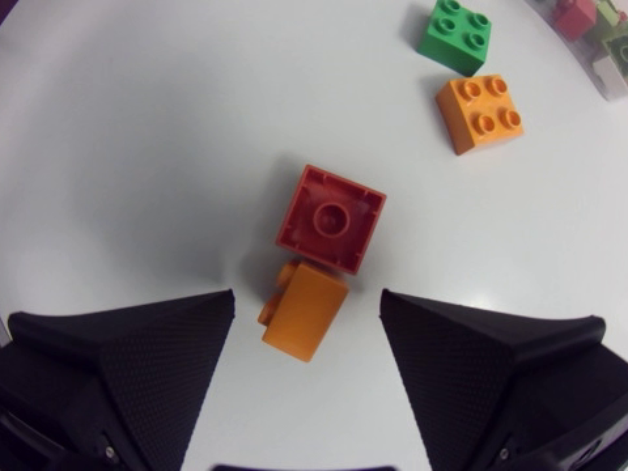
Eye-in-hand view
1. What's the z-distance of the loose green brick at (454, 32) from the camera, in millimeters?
105
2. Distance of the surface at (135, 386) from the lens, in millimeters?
48
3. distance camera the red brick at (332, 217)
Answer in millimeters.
112
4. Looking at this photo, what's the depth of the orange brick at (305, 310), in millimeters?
99
